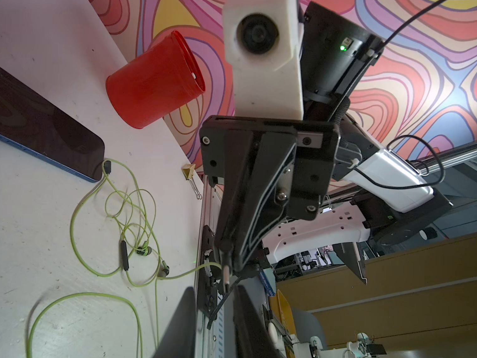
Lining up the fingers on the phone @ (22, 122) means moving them 20.1 cm to the left and 3.9 cm up.
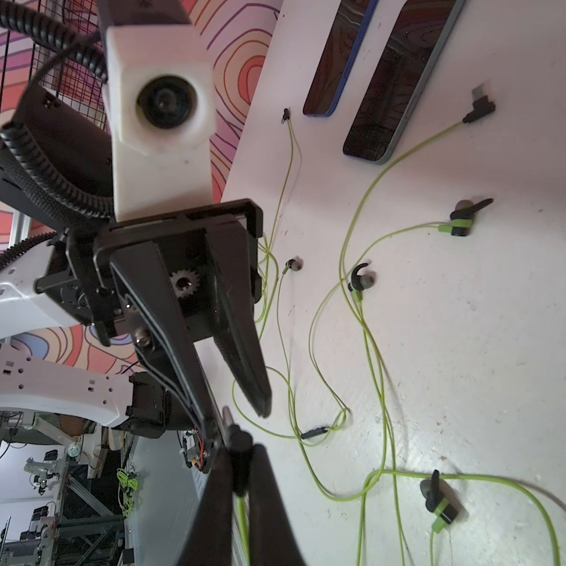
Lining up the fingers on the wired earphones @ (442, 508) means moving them 12.9 cm to the right and 12.8 cm down.
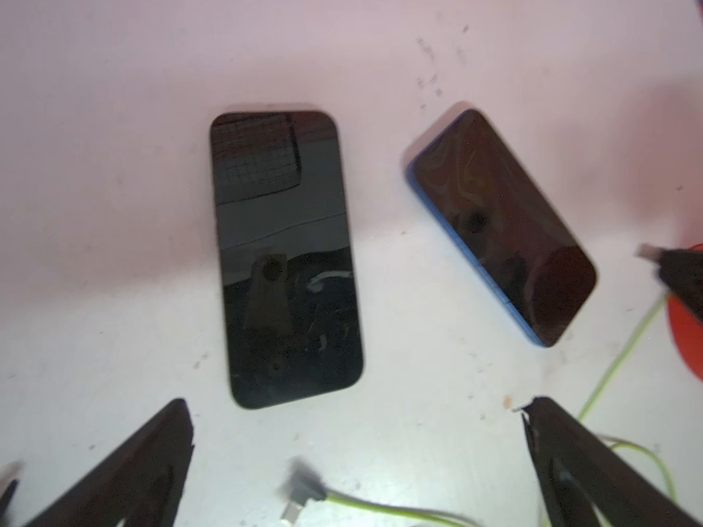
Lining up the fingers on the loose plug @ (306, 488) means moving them 2.7 cm to the left and 11.0 cm down.
